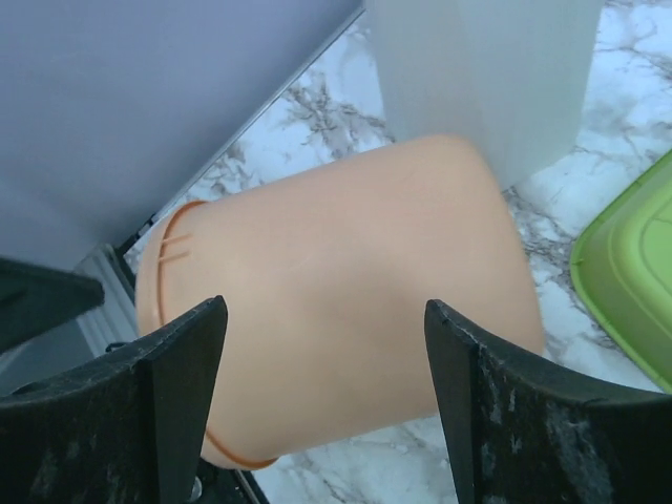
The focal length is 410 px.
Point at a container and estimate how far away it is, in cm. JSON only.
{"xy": [328, 257], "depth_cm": 25.6}
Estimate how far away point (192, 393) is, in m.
0.116
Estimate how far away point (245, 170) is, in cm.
57.2
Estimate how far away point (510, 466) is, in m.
0.074
